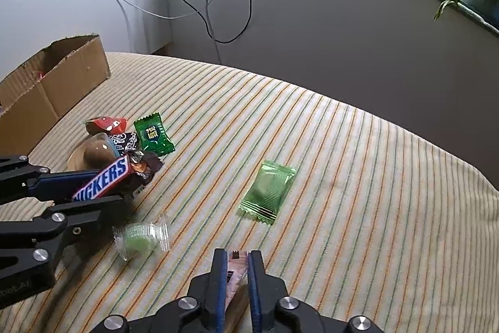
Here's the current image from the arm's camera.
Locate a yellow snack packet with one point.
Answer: not in view
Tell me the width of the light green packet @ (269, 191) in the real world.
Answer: about 2.4 cm
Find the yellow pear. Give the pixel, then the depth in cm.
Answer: not visible
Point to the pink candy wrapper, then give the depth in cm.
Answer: (235, 267), 13.3 cm
